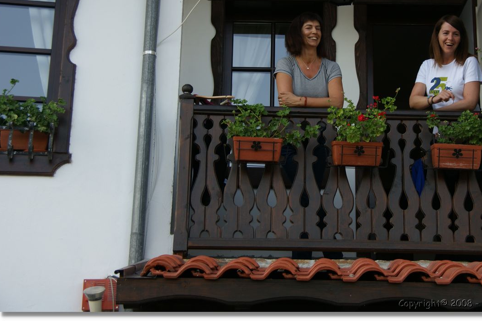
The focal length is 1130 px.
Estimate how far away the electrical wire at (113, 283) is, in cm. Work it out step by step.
Edges: (111, 275), (116, 311)
True span ~ 19.9 cm
Apparent span = sqrt((116 - 111)**2 + (311 - 275)**2) = 36 px
Depth = focal length * true span / apparent span = 1130 * 19.9 / 36 = 624.6 cm
